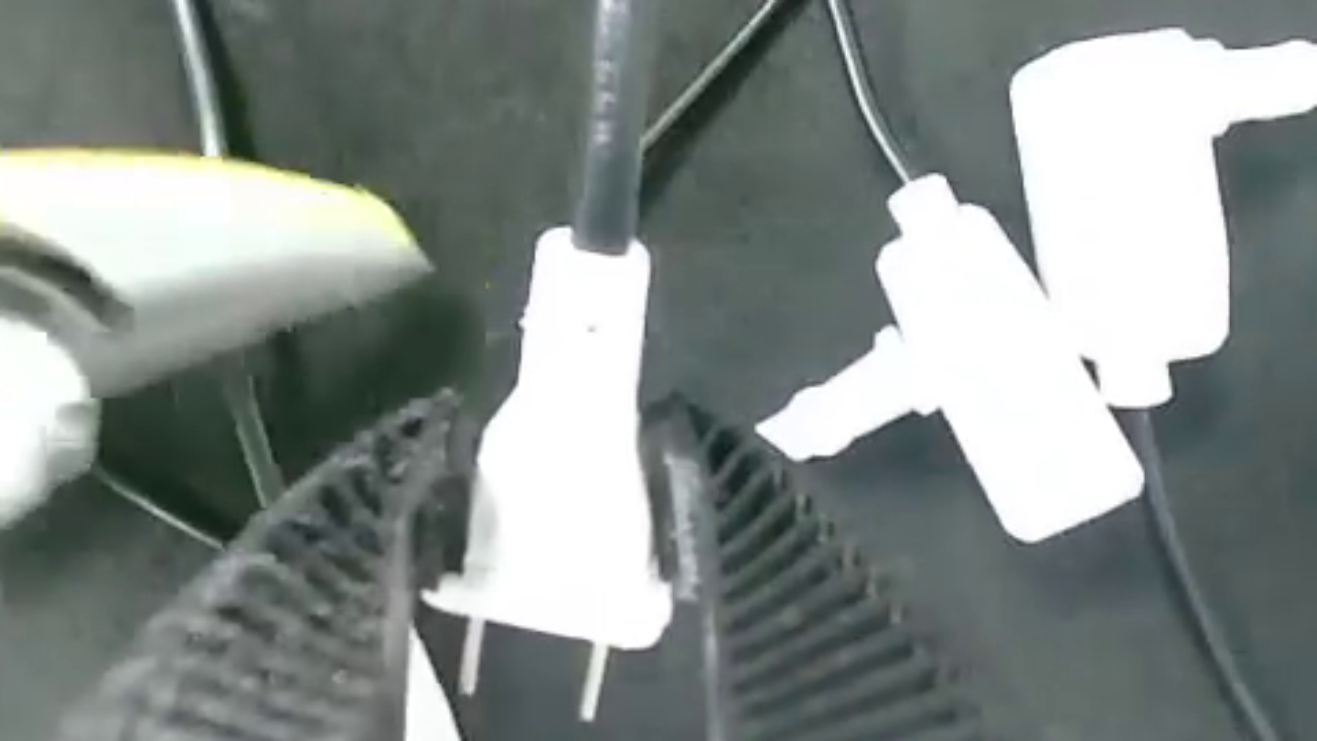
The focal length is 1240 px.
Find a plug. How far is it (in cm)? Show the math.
Location: (975, 349)
Endpoints: (887, 329), (1139, 475)
Size in the image = sqrt((1139 - 887)**2 + (475 - 329)**2) = 291 px
Actual size ~ 4.2 cm
Depth = focal length * actual size / size in the image = 1240 * 4.2 / 291 = 17.9 cm
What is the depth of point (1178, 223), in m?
0.185
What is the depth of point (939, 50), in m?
0.215
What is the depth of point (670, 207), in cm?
21.8
